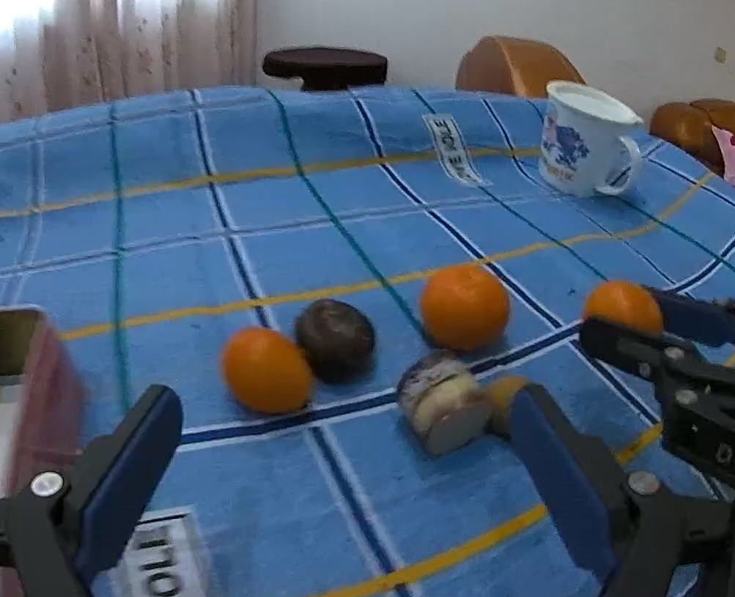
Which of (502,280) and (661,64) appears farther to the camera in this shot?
(661,64)

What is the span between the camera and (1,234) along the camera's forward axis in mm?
264

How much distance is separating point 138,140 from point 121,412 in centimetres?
25.8

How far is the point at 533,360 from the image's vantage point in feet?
0.742

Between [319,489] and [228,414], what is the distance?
5.3 centimetres

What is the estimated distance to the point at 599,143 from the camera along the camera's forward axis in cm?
36.8

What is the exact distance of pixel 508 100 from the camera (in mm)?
470

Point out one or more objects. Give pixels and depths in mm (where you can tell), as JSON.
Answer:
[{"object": "pink tin box", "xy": [46, 390], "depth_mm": 137}, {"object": "small yellow fruit", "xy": [504, 398]}, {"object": "dark round fruit", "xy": [335, 339], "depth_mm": 200}]

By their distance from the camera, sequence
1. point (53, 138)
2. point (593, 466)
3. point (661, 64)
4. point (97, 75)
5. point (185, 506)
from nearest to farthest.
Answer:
point (593, 466) → point (185, 506) → point (53, 138) → point (97, 75) → point (661, 64)

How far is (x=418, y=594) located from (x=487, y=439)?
0.078m

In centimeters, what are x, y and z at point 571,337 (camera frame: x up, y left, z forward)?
(-2.4, -11.8, 24.0)

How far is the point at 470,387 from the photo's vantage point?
6.83 inches

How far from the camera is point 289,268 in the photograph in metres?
0.269

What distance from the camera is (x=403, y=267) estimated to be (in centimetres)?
28.3

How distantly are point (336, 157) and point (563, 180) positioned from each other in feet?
0.753

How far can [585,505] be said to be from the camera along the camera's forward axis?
0.072 meters

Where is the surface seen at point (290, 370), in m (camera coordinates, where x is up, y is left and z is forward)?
(-0.030, 0.031, 0.180)

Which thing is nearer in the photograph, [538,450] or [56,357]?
[538,450]
